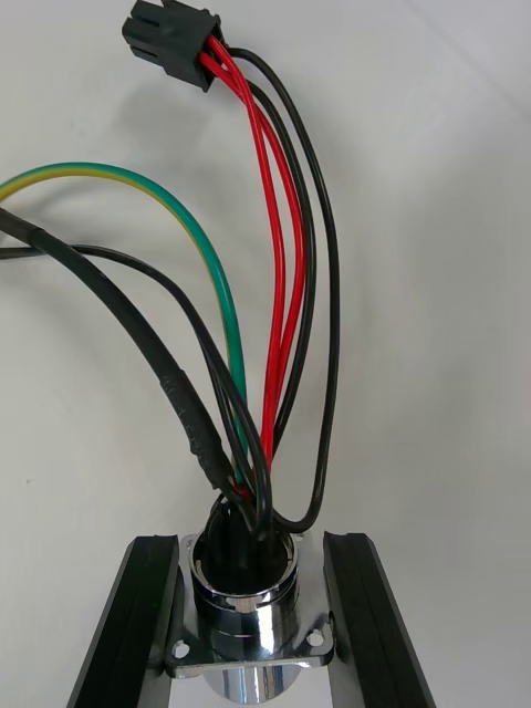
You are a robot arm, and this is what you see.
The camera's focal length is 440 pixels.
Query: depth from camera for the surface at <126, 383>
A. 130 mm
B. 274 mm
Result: A.
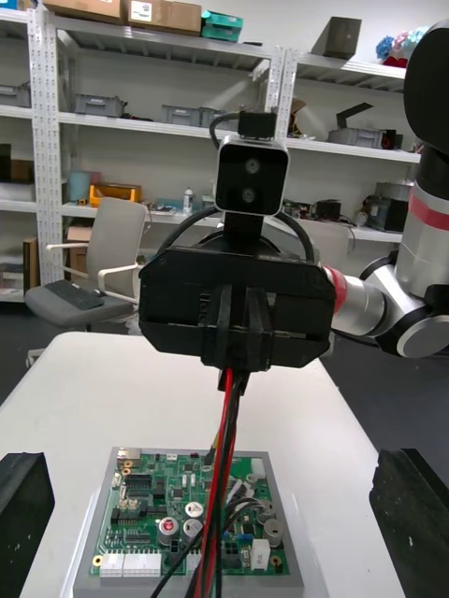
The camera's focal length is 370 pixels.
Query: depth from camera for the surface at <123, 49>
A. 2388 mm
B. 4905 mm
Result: A.
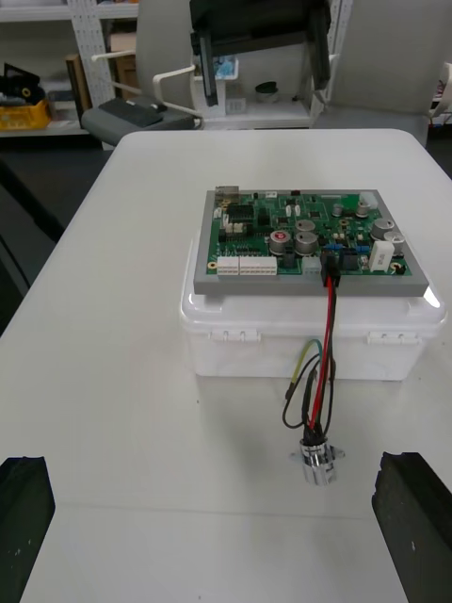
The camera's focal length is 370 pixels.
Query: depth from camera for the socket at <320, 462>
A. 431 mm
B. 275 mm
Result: B.
